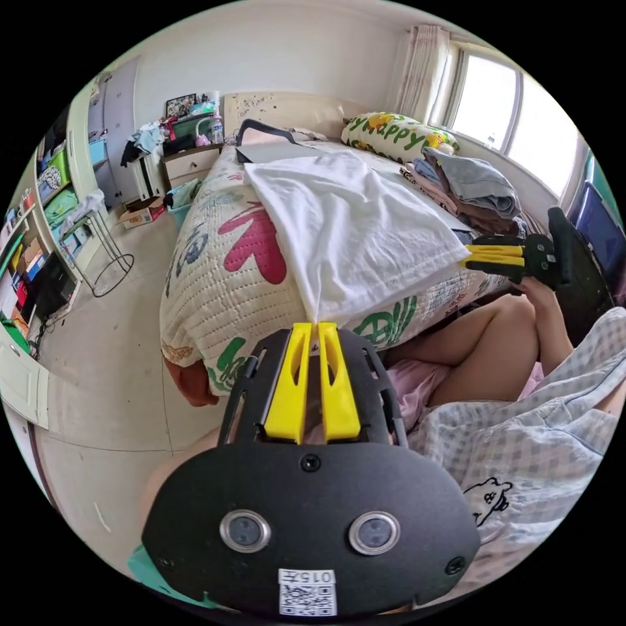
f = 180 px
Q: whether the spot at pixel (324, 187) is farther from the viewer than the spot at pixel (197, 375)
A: No.
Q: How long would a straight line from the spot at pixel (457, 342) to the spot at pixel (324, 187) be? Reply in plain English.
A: That's roughly 45.9 cm.
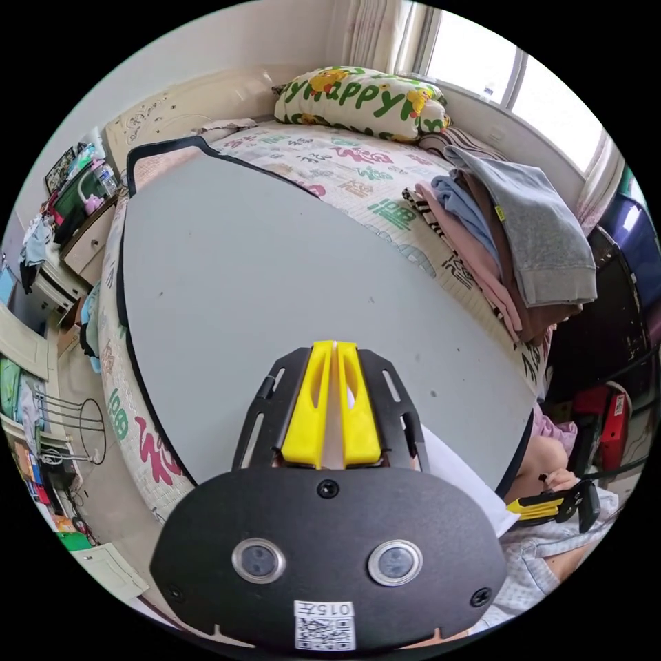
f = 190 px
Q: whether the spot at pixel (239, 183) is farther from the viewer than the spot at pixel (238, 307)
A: Yes.
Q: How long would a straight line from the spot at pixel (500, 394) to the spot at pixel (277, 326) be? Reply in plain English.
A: That's roughly 33.9 cm.
